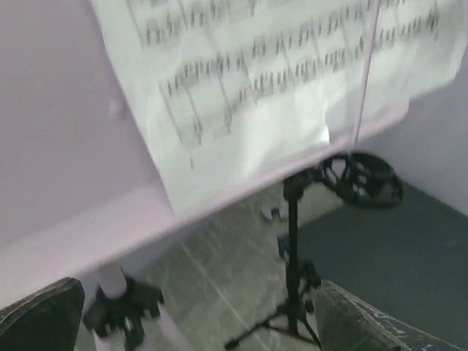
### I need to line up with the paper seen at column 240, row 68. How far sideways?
Should be 0.018 m right.

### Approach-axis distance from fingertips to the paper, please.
Something like 0.115 m.

